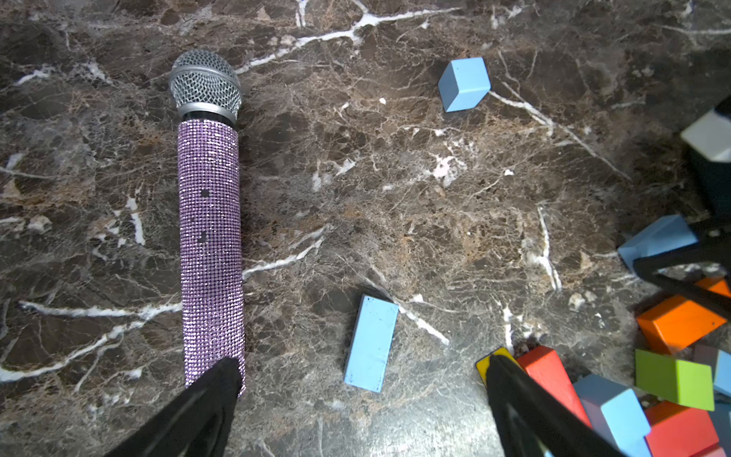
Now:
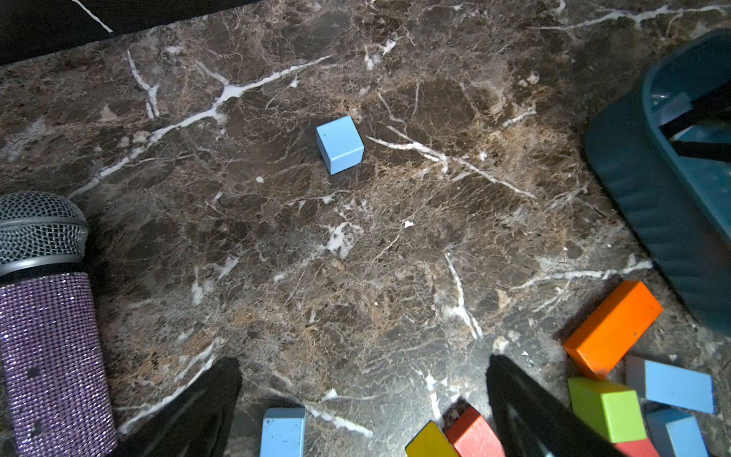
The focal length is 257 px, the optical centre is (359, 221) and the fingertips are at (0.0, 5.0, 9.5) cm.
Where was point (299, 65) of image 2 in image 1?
[431, 10]
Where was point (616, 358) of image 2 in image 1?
[690, 340]
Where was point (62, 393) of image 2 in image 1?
[221, 218]
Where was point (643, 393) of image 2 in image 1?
[713, 378]
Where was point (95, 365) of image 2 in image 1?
[237, 210]
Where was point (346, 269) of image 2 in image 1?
[446, 196]
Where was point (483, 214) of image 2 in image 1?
[579, 182]
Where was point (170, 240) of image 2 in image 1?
[300, 132]
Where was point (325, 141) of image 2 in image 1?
[457, 74]
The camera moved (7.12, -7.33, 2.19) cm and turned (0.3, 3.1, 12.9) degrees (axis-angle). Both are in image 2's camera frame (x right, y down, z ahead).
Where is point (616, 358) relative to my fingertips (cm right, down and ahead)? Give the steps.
Same point in image 1: (690, 340)
Lens distortion: small
Without the rotation = (690, 340) rotated by (-0.3, -3.1, -12.9) degrees = (673, 263)
Shift in y = 263 - 358 = -95 px
Pixels from centre = 263 - 221 = 42 px
Depth = (focal length * move down - pixels from centre * move ahead) / shift = (257 * (-7.33) - 42 * 2.19) / (-95) = (-1883.81 - 91.98) / (-95) = -1975.79 / (-95) = 20.8 cm
Right of the camera: about 20.9 cm
Down from the camera: about 10.5 cm
Offset = (right, down, depth) - fingertips = (20.9, 10.5, 20.8) - (0.0, 5.0, 9.5) = (20.9, 5.5, 11.3) cm
Between the fingers? no
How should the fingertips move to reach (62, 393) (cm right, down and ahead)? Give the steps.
Same point in image 1: (221, 218)
Lens distortion: small
Without the rotation = (221, 218) rotated by (-0.3, -3.1, -12.9) degrees = (206, 253)
Shift in x = 206 - 62 = 144 px
Pixels from centre = 206 - 359 = -153 px
Depth = (focal length * move right - pixels from centre * move ahead) / shift = (257 * 7.12 - (-153) * 2.19) / 144 = (1829.84 - (-335.07)) / 144 = 2164.91 / 144 = 15.0 cm
Right of the camera: about -17.4 cm
Down from the camera: about 9.5 cm
Offset = (right, down, depth) - fingertips = (-17.4, 9.5, 15.0) - (0.0, 5.0, 9.5) = (-17.4, 4.5, 5.5) cm
Between the fingers? no
